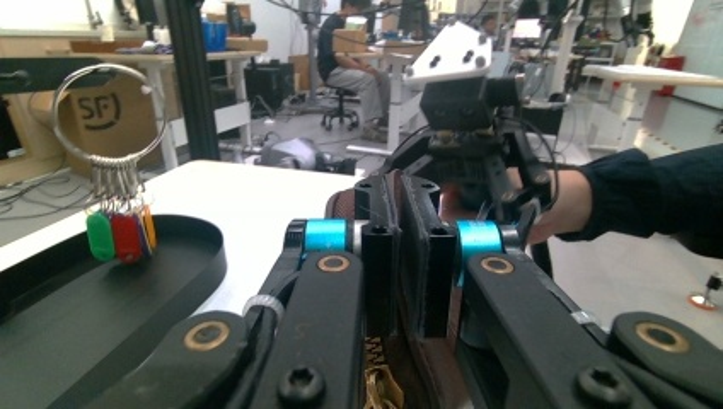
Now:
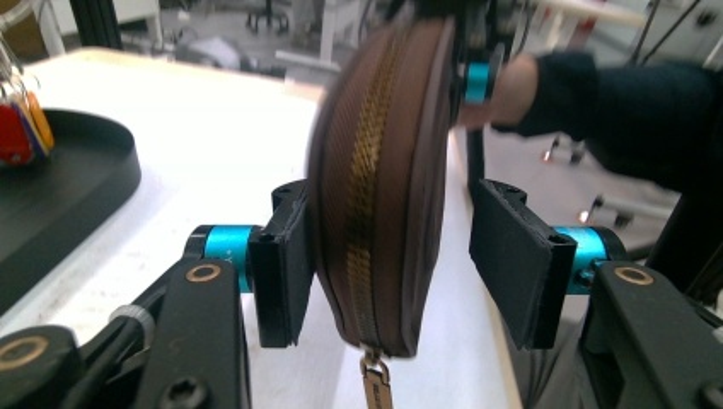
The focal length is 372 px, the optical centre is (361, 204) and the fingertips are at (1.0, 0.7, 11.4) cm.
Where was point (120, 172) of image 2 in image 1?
[211, 266]
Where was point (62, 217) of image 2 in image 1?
[161, 307]
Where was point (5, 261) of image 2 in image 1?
[118, 347]
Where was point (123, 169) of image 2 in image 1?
[214, 263]
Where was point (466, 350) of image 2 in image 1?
out of view
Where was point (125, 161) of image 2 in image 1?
[216, 255]
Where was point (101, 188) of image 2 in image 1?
[196, 280]
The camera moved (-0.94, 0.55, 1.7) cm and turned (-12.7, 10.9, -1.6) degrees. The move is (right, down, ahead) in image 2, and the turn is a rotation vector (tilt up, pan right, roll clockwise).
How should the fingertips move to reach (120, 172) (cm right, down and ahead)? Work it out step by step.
Same point in image 1: (211, 266)
Lens distortion: small
Corrected for the turn = (211, 266) rotated by (12.7, -10.9, 1.6) degrees = (122, 179)
Parallax in y = 179 − 172 = 7 px, too small to triangulate
Depth by eye ≈ 27.1 cm
Right of the camera ≈ -17.8 cm
Down from the camera ≈ -2.3 cm
From the fingertips = (right, down, depth) − fingertips = (-17.8, -2.3, 27.1) − (1.0, 0.7, 11.4) = (-18.8, -3.0, 15.7) cm
Between the fingers? no
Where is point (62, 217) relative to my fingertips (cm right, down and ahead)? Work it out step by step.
Same point in image 1: (161, 307)
Lens distortion: small
Corrected for the turn = (161, 307) rotated by (12.7, -10.9, 1.6) degrees = (66, 222)
Parallax in y = 222 − 217 = 5 px, too small to triangulate
Depth by eye ≈ 22.5 cm
Right of the camera ≈ -18.4 cm
Down from the camera ≈ 0.8 cm
From the fingertips = (right, down, depth) − fingertips = (-18.4, 0.8, 22.5) − (1.0, 0.7, 11.4) = (-19.4, 0.1, 11.1) cm
Between the fingers? no
